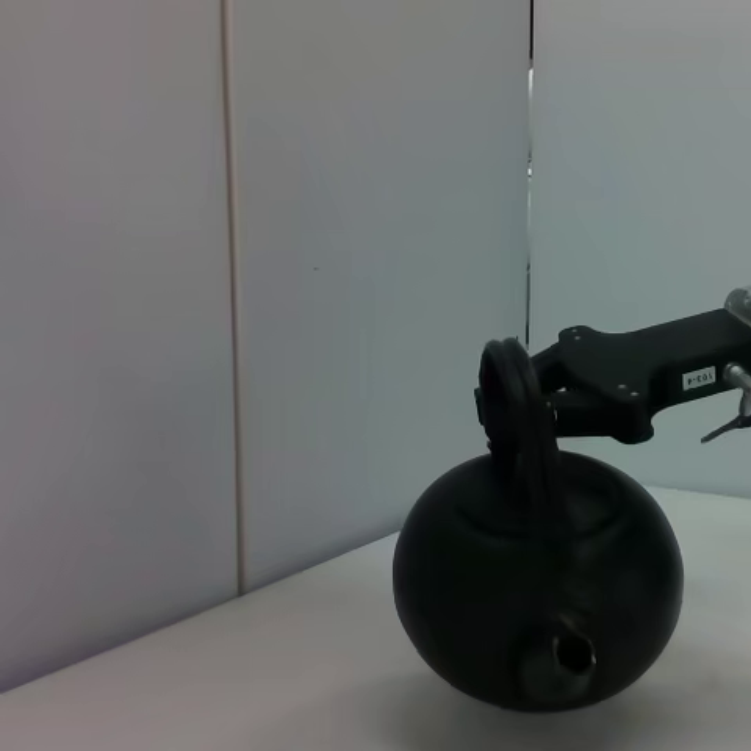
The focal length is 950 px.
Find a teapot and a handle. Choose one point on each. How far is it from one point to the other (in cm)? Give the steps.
Teapot: pixel (535, 578), depth ≈ 37.5 cm
Handle: pixel (532, 468), depth ≈ 38.5 cm
Difference in the image plane ≈ 4.2 cm
Depth difference = 38.5 - 37.5 = 1.0 cm
Distance = √(difference in the image plane² + depth difference²) = √(4.2² + 1.0²) = 4.3 cm
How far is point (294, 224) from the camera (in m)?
0.634
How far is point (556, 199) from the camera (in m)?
0.918
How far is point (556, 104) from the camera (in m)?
0.906
